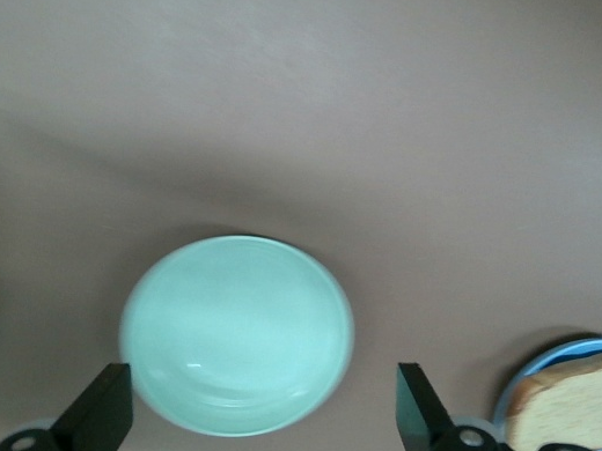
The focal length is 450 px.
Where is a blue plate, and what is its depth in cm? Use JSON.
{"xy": [237, 322], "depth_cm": 41.1}
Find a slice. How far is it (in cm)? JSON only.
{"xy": [570, 403], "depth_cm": 42.8}
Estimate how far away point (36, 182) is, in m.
0.367
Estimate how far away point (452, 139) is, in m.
0.400
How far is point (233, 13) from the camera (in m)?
0.354
